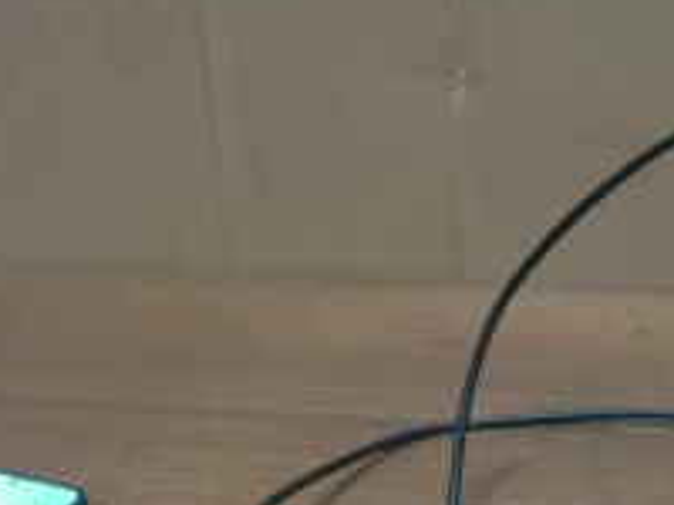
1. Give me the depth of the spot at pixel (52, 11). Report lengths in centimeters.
68.9 centimeters
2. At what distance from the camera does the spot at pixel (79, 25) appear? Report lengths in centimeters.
68.5 centimeters
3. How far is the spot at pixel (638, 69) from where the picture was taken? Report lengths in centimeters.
57.1 centimeters
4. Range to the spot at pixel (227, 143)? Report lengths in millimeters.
676 millimeters
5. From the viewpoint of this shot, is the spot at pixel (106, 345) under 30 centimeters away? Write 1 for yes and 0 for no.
0
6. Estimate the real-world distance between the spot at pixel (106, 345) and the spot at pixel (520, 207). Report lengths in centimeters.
23.9 centimeters
